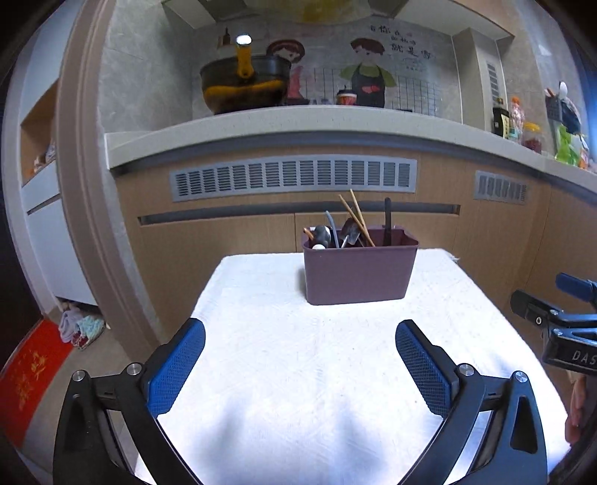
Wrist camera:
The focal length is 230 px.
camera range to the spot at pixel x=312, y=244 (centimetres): 38.0
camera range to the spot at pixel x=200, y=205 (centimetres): 51.3
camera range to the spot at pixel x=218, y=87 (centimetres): 52.0
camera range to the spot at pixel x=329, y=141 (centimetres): 44.8
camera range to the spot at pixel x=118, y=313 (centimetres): 52.1
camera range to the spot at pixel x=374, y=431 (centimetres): 17.5
